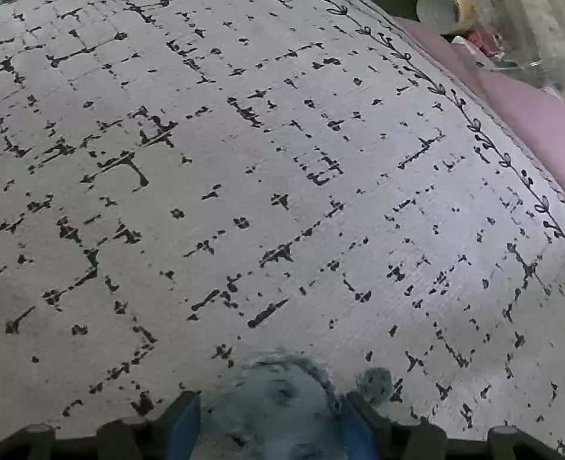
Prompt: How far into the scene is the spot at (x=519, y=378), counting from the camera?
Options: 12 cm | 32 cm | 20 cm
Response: 20 cm

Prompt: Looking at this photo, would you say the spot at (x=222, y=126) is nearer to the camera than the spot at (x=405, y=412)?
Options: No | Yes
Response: No

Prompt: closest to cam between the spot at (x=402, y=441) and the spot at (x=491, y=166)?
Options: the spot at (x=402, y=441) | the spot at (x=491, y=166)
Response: the spot at (x=402, y=441)

